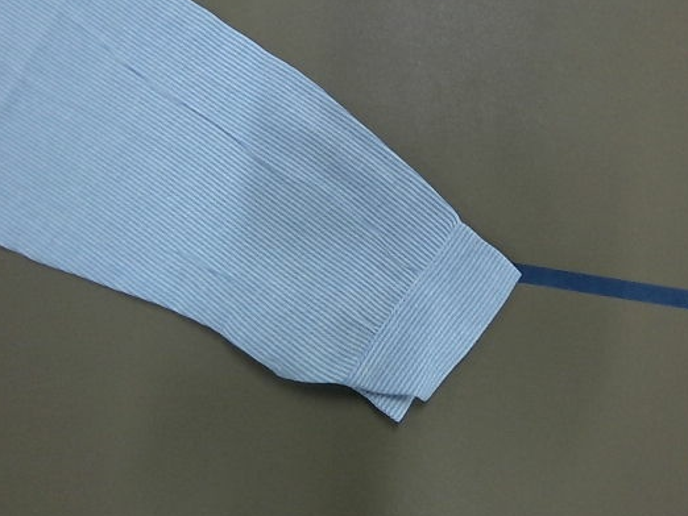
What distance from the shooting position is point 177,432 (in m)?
0.330

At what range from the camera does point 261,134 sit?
0.337 m

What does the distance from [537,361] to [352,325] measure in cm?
9.9

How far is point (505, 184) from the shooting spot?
0.327 meters

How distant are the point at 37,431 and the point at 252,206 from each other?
0.542ft

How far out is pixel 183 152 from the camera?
34.0 cm

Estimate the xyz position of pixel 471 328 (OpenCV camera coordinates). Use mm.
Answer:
(67, 37, 322)

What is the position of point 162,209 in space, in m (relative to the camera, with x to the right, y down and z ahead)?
(-0.099, -0.027, 0.339)

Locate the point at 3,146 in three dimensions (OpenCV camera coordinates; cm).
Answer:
(-19.1, -6.3, 34.7)

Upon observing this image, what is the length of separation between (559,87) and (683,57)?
71 millimetres

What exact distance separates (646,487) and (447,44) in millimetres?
258

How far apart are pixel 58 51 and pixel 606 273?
12.93 inches

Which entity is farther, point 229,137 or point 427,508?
point 229,137

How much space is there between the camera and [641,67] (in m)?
0.326

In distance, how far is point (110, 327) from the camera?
0.336 meters

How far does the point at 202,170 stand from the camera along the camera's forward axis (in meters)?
0.339

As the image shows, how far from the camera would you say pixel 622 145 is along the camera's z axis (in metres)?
0.324

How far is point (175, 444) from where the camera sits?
329 mm

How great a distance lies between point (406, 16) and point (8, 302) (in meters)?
0.270
